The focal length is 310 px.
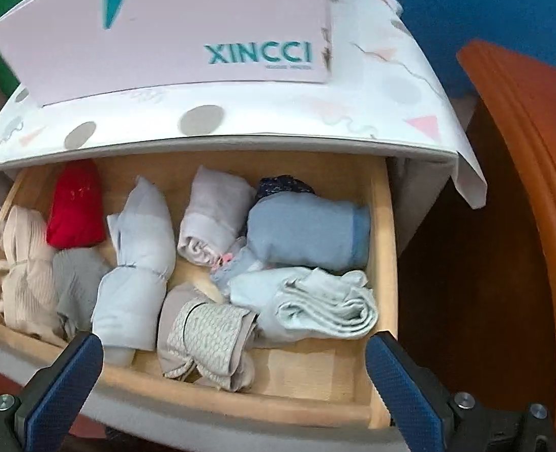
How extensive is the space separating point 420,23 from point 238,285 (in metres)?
0.55

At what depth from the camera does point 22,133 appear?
0.23m

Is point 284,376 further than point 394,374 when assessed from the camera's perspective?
Yes

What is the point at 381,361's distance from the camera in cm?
9.7

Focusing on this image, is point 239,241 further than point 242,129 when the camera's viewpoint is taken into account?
Yes

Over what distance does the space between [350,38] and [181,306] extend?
0.28 metres

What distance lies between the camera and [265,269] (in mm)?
252

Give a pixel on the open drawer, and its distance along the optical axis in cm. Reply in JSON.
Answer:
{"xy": [381, 223], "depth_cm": 23.3}

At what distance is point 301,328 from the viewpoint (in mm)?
208

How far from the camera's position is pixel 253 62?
0.19m

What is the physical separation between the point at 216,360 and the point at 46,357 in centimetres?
15.8

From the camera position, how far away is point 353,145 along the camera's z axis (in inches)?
7.55

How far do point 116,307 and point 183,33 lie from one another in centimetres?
21.9

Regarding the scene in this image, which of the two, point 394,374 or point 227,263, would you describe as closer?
point 394,374

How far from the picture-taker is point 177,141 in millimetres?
196

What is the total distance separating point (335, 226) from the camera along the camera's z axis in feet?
0.81

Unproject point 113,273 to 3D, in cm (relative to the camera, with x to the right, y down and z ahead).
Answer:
(-14.7, 4.2, 25.1)

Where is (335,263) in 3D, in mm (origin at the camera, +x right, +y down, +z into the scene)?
(47, 30, 246)
